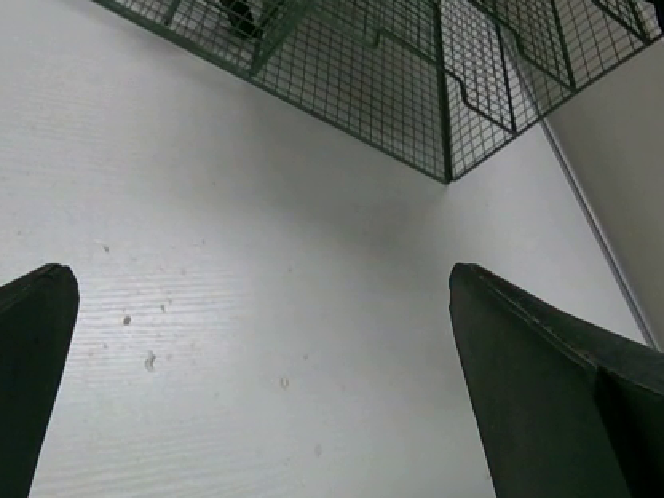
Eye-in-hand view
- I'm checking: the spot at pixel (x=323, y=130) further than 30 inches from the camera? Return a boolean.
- false
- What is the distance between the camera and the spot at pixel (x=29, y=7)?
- 41.2 centimeters
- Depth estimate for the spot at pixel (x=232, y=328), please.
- 39.9 centimeters
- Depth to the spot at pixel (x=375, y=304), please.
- 48.3 centimeters
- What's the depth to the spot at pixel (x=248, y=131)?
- 48.5 centimeters
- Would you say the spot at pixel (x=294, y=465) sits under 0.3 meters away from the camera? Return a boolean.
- false
